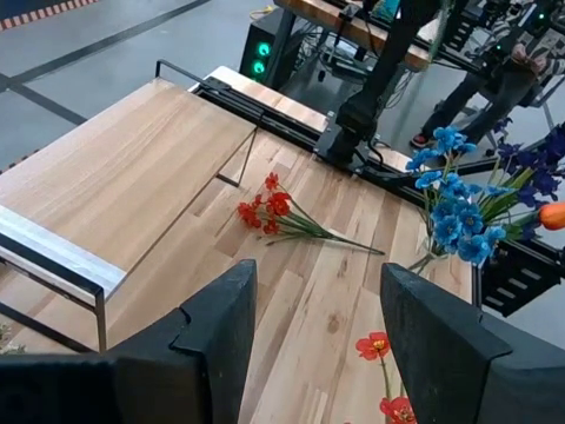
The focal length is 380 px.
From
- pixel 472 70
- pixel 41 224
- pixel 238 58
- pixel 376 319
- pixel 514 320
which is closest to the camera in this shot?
pixel 41 224

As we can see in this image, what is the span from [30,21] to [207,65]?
1.124m

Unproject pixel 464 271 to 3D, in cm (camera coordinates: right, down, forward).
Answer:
(38.3, 12.5, 79.0)

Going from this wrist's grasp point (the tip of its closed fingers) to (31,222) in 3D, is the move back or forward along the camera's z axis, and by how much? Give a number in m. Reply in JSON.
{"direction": "forward", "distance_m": 0.306}

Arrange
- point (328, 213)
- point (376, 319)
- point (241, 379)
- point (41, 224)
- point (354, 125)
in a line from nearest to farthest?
point (241, 379)
point (41, 224)
point (376, 319)
point (328, 213)
point (354, 125)

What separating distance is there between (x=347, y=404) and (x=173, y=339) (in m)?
0.544

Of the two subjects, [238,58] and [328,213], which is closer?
[328,213]

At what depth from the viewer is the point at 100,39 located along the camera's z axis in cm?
254.4

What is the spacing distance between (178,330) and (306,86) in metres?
2.784

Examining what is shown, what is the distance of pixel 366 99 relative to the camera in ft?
2.664

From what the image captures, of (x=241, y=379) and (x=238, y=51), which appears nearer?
(x=241, y=379)

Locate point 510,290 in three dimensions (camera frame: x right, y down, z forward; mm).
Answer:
(567, 195, 930)

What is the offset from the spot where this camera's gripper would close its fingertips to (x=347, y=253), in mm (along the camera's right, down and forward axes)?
(113, 60, 617)

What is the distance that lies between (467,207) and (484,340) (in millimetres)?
469

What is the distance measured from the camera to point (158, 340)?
0.205 feet

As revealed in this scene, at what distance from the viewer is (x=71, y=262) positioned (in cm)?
40.0

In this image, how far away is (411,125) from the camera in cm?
288.2

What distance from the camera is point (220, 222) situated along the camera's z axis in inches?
27.10

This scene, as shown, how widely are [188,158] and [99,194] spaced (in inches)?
5.44

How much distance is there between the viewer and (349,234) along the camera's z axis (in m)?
0.762

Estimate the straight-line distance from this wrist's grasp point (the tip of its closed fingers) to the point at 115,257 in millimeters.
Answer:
367

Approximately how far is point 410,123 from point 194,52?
66.60 inches

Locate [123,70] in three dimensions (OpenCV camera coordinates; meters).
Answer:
(-0.996, -0.887, 2.393)

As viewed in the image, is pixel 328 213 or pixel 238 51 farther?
pixel 238 51

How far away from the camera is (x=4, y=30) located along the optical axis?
2.307m

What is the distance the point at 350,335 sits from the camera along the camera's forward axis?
2.003 feet

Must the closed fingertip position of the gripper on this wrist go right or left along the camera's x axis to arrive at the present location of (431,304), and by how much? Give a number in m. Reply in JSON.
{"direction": "right", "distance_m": 0.019}
